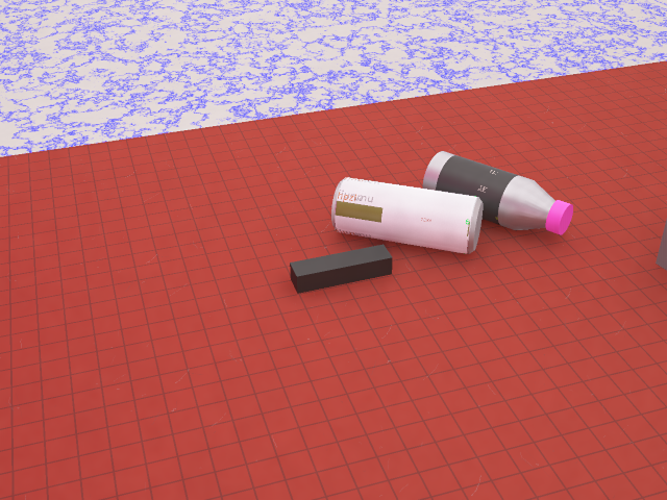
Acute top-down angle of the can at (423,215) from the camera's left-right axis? 18°
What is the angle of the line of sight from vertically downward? 56°
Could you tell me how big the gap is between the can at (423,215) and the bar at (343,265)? 16 mm
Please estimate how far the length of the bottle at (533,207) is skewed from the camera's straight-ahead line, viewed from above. 52°
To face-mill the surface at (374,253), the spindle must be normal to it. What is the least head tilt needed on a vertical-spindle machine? 0°
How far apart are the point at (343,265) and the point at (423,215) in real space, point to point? 88 mm
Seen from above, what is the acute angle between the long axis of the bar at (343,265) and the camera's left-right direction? 18°
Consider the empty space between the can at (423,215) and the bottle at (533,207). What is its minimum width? 11 mm
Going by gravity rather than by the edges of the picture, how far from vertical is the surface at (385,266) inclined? 0°
